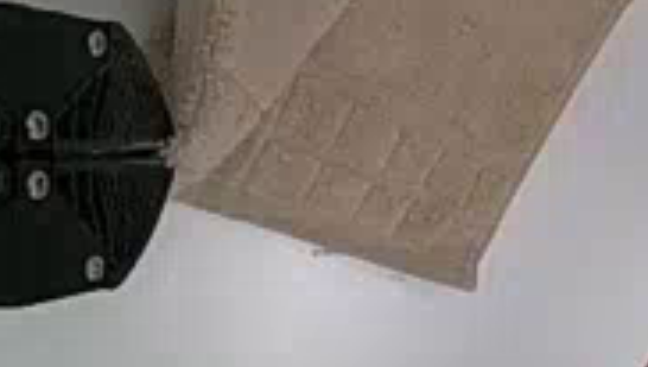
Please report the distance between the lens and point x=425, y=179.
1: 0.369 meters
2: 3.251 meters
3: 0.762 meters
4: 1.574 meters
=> 1
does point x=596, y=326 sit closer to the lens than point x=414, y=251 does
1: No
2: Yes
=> 1
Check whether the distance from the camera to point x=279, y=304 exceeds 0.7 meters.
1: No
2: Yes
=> 1
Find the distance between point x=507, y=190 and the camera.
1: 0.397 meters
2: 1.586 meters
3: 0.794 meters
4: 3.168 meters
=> 1
